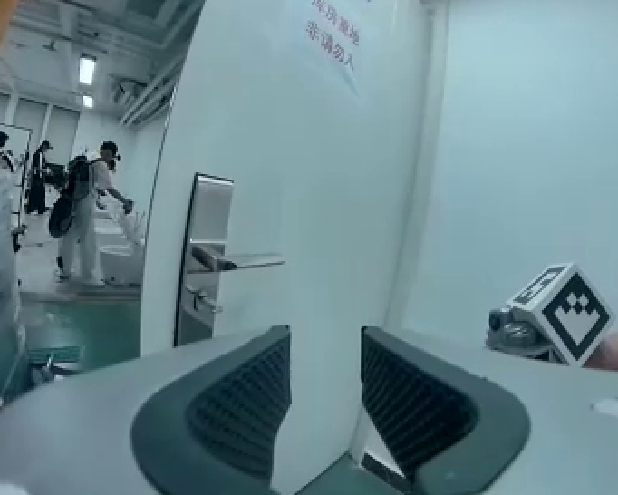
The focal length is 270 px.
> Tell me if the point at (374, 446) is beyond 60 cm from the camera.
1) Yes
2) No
1) Yes
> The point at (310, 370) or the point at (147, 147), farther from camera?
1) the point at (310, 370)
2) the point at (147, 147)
2) the point at (147, 147)
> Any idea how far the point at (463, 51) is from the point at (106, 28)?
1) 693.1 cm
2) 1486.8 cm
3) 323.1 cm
3) 323.1 cm
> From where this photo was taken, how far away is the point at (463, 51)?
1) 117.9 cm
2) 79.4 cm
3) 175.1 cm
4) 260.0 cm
2) 79.4 cm
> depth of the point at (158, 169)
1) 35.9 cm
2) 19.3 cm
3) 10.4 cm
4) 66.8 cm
1) 35.9 cm
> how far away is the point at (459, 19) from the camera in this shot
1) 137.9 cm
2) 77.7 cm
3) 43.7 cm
2) 77.7 cm
